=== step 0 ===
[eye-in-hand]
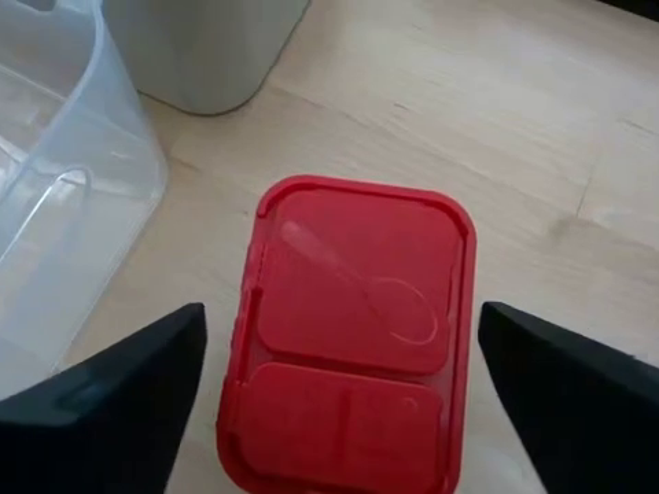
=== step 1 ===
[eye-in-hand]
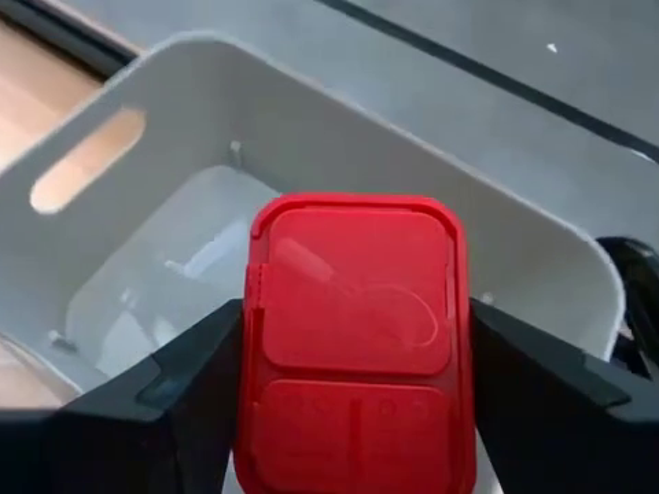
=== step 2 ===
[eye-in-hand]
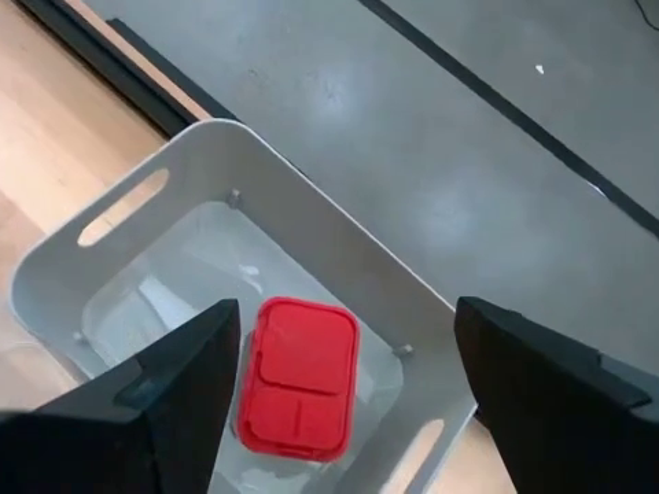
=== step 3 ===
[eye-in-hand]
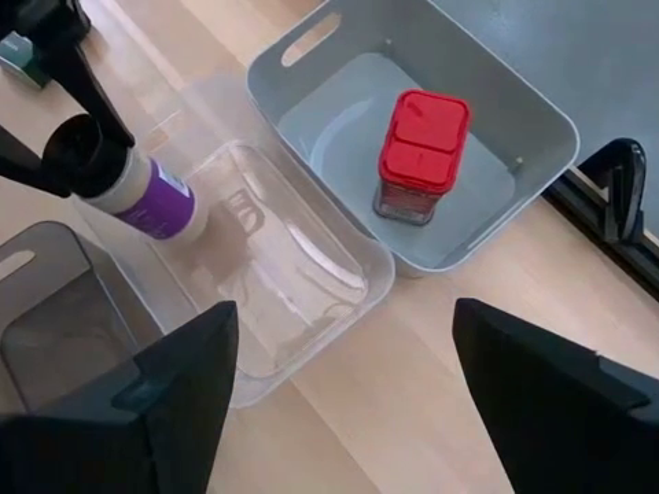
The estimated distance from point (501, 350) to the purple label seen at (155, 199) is 24 cm.
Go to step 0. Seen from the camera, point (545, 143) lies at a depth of 19 cm.
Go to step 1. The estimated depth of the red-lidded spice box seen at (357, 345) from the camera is 9 cm.
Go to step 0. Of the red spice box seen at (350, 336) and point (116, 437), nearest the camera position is point (116, 437).
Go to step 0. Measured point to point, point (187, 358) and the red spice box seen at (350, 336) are 3 cm apart.
